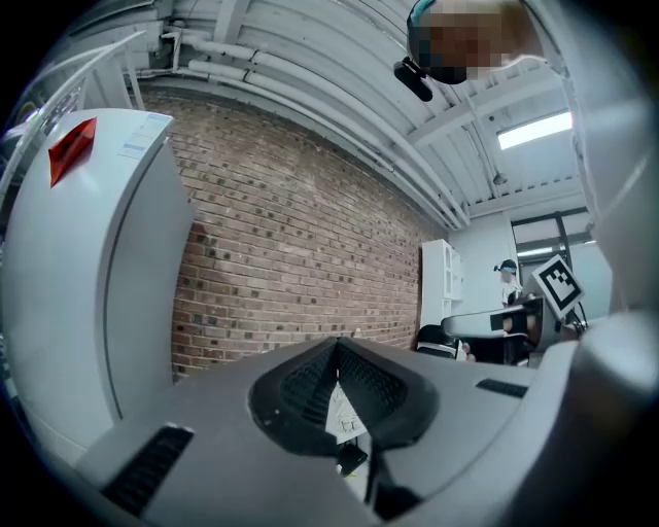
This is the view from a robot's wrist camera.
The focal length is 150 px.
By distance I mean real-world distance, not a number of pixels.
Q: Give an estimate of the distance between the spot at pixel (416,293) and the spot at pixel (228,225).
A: 73.7 inches.
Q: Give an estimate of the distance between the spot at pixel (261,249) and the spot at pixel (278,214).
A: 9.6 inches.
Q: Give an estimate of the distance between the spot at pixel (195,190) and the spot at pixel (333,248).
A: 36.6 inches.
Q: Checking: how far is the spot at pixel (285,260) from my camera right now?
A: 35.5 inches.
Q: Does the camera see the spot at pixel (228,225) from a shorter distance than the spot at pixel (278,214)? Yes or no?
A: Yes.
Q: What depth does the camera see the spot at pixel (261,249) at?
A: 32.7 inches.
